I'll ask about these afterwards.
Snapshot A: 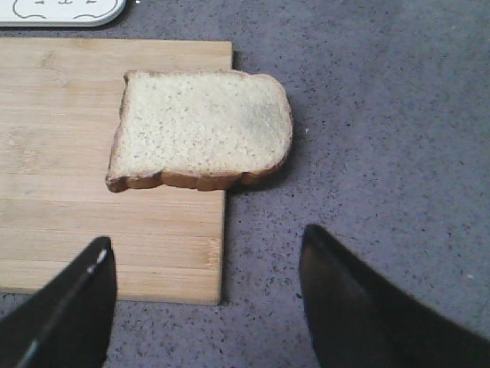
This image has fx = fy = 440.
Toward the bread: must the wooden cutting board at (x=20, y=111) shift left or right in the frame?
right
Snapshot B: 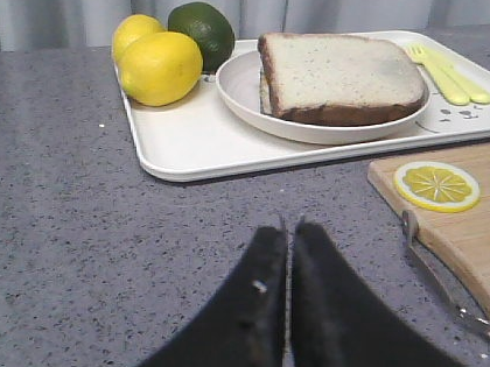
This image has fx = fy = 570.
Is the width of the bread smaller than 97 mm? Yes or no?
no
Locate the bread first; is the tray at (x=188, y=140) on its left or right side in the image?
left
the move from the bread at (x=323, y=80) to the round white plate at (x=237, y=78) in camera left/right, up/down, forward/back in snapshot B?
left 81 mm, then up 9 mm, then forward 87 mm
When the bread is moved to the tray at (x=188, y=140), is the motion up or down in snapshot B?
down
